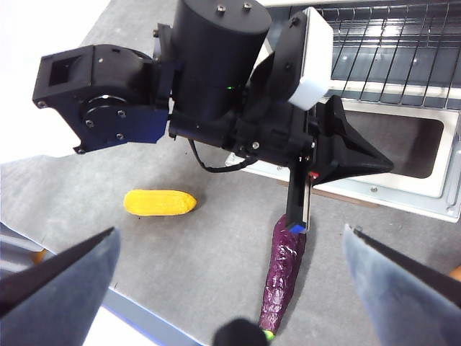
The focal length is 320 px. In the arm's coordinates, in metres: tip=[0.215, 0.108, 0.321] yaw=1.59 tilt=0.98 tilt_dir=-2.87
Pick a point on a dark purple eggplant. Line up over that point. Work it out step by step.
Dark purple eggplant: at (284, 275)
Going straight down, the gripper lands at: (325, 329)
Gap right in the image ≈ -0.035 m
Gap up in the image ≈ 0.055 m
Image right, in the arm's axes = (cos(yaw), sin(yaw)) = (cos(1.59), sin(1.59)) = (-0.019, 1.000)
Image up, in the arm's axes = (-sin(yaw), cos(yaw)) = (-1.000, -0.019)
Move = gap right × image right + gap up × image up = -0.035 × (-0.019, 1.000) + 0.055 × (-1.000, -0.019) = (-0.054, -0.036) m
New position = tip + move = (0.215, 0.108) + (-0.054, -0.036) = (0.161, 0.072) m
Length of the move = √((-0.054)² + (-0.036)²) = 0.065 m
Lined up before the move (within 0.02 m)? 0.065 ≥ 0.02, so no
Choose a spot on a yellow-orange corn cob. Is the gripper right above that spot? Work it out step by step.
Yellow-orange corn cob: at (160, 202)
Going straight down, the gripper lands at: (325, 329)
Gap right in the image ≈ -0.225 m
Gap up in the image ≈ 0.183 m
Image right, in the arm's axes = (cos(yaw), sin(yaw)) = (cos(1.59), sin(1.59)) = (-0.019, 1.000)
Image up, in the arm's axes = (-sin(yaw), cos(yaw)) = (-1.000, -0.019)
Move = gap right × image right + gap up × image up = -0.225 × (-0.019, 1.000) + 0.183 × (-1.000, -0.019) = (-0.179, -0.228) m
New position = tip + move = (0.215, 0.108) + (-0.179, -0.228) = (0.036, -0.120) m
Length of the move = √((-0.179)² + (-0.228)²) = 0.290 m
Lined up (within 0.02 m)? 0.290 ≥ 0.02, so no
